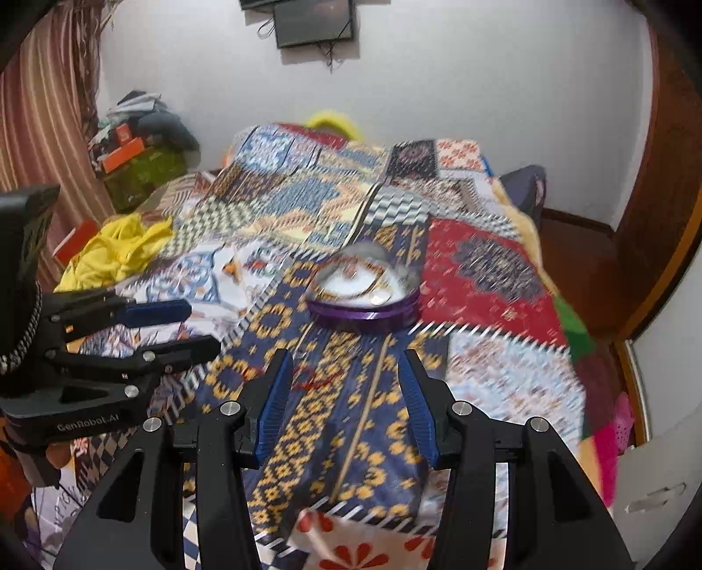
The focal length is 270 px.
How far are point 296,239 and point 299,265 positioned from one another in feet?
0.161

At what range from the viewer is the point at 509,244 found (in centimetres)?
31.4

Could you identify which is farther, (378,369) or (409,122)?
(409,122)

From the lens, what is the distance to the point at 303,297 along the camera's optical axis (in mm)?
277

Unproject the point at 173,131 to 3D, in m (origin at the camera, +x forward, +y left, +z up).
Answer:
(1.241, 1.057, 0.999)

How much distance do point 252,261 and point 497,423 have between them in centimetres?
30.2

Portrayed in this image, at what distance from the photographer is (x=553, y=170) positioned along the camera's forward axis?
1.146 m

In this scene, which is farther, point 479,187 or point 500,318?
point 479,187

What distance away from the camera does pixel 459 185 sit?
0.578 m

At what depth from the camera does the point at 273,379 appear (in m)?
0.093

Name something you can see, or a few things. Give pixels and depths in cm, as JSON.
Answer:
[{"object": "tin", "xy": [364, 314], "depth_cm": 21.4}]

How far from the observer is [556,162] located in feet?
3.596

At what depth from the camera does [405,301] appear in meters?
0.211

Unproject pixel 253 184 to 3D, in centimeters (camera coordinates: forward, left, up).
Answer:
(57.9, 20.7, 24.9)

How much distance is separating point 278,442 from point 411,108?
148.9 centimetres

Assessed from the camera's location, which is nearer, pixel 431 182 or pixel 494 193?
pixel 494 193

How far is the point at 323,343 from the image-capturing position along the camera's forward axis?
0.230m

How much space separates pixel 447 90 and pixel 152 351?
151.9 centimetres
